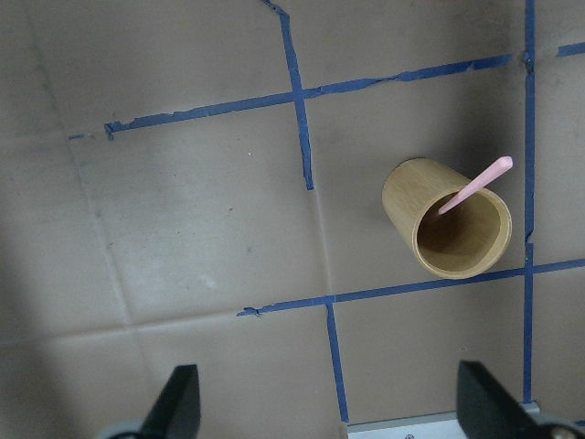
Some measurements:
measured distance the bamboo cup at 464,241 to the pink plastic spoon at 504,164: 0.17 m
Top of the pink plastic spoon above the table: 0.21 m
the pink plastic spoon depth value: 0.25 m
